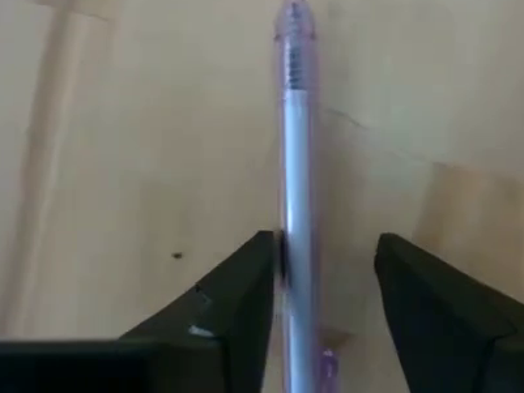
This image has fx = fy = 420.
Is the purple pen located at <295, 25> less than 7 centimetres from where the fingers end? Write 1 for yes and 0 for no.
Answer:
1
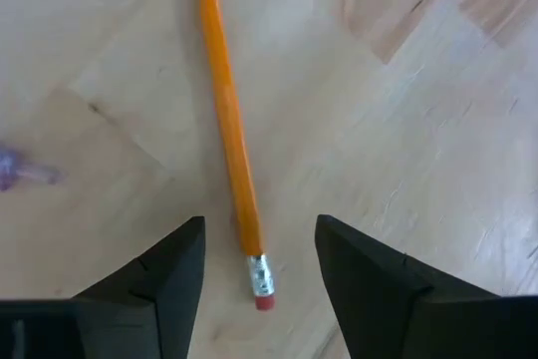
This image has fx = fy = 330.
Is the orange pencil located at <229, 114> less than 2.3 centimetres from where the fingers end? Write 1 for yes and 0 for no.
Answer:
0
